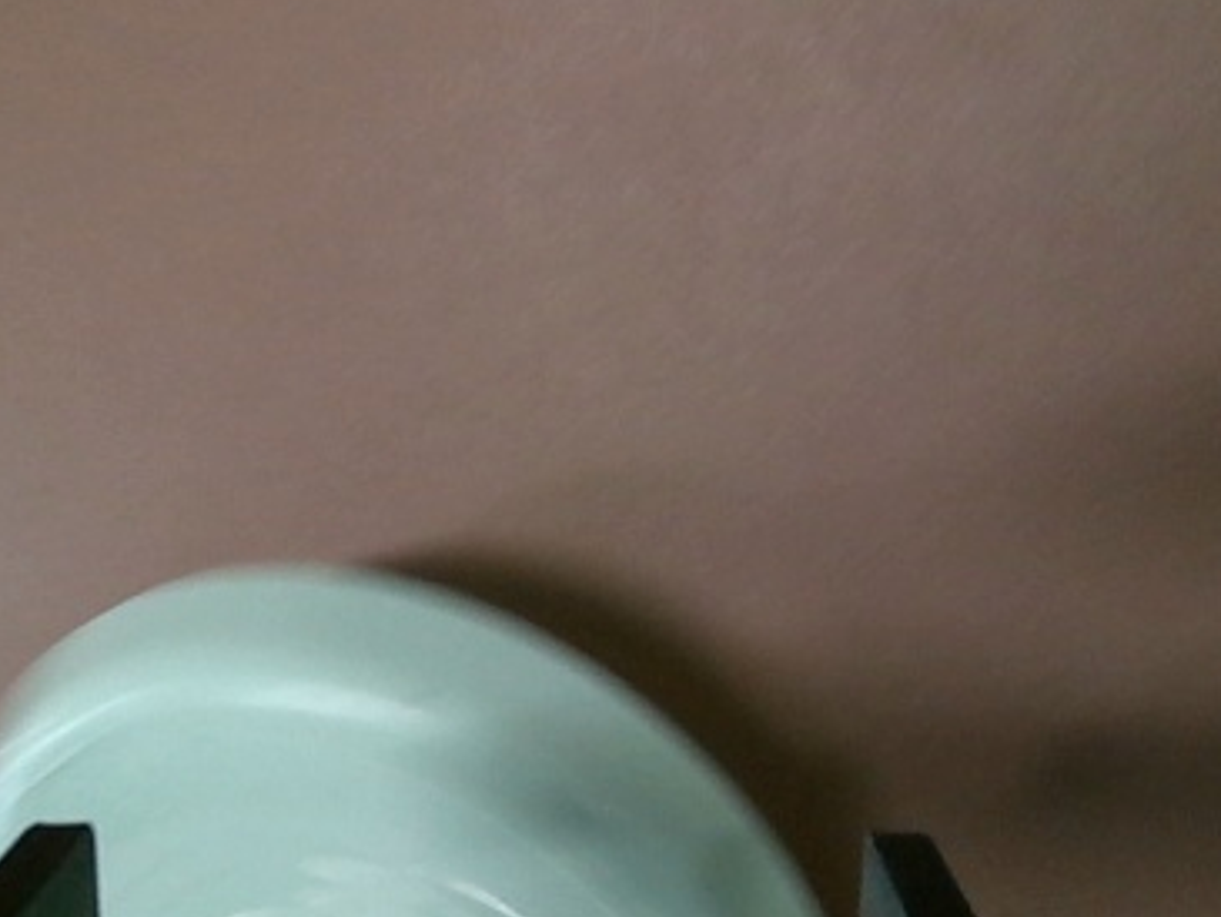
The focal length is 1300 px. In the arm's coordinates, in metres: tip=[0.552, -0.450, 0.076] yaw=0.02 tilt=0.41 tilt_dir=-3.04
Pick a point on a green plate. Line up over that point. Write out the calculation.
Green plate: pixel (406, 875)
Where the gripper would land: (686, 658)
Gap right in the picture ≈ -0.047 m
Gap up in the picture ≈ -0.040 m
Picture right, in the arm's axes = (cos(yaw), sin(yaw)) = (cos(0.02), sin(0.02)) = (1.000, 0.020)
Picture up, in the arm's axes = (-sin(yaw), cos(yaw)) = (-0.020, 1.000)
Move = gap right × picture right + gap up × picture up = -0.047 × (1.000, 0.020) + (-0.040) × (-0.020, 1.000) = (-0.046, -0.041) m
New position = tip + move = (0.552, -0.450) + (-0.046, -0.041) = (0.506, -0.491) m
Length of the move = √((-0.046)² + (-0.041)²) = 0.062 m
Lined up before moving (within 0.02 m)? 0.062 ≥ 0.02, so no
